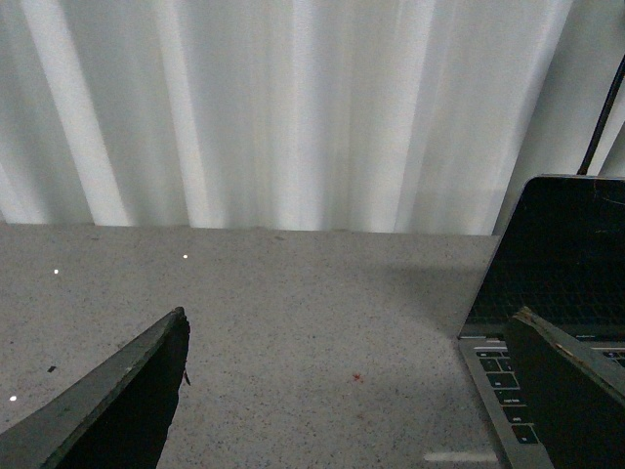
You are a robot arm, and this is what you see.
### distance camera pixel column 527, row 300
(A) 64.0 cm (B) 23.4 cm (C) 14.2 cm (D) 38.7 cm
(D) 38.7 cm

### How far does pixel column 257, row 120 lie from the point of view of this shot?
(A) 56.0 cm (B) 37.6 cm
(A) 56.0 cm

### Measure the straight-line distance from pixel column 156, row 278 to pixel column 299, row 269.
(A) 19.1 cm (B) 4.1 cm (C) 1.9 cm (D) 8.8 cm
(A) 19.1 cm

